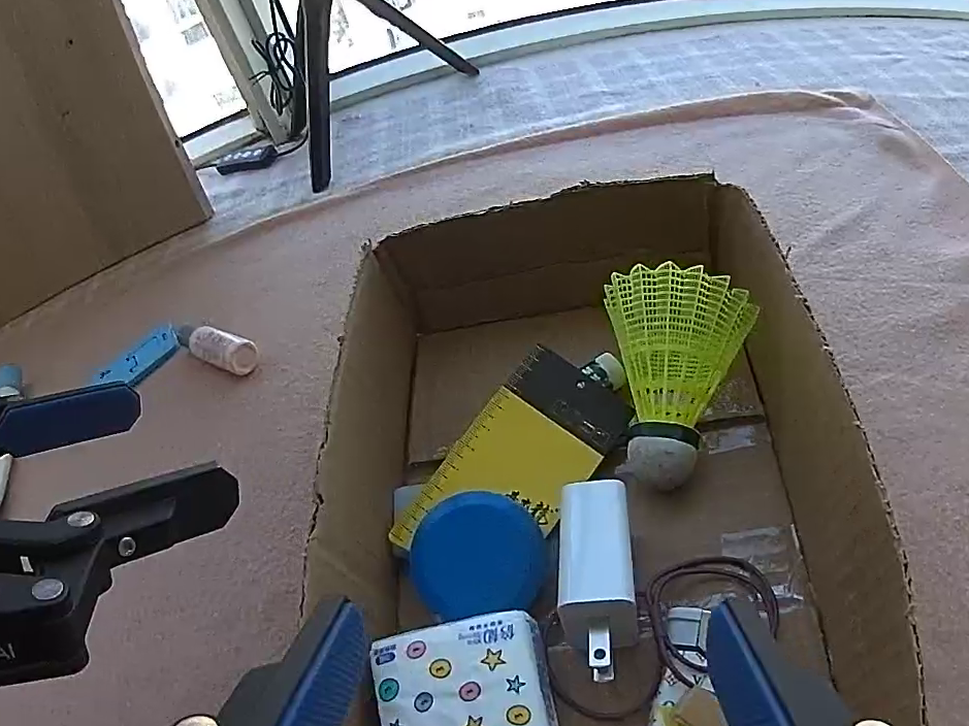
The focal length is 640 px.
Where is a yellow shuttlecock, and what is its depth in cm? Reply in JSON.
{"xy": [681, 325], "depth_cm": 22.9}
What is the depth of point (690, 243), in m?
0.282
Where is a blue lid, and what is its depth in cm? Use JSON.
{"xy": [480, 548], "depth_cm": 22.4}
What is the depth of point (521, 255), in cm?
28.6
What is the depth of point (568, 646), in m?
0.216
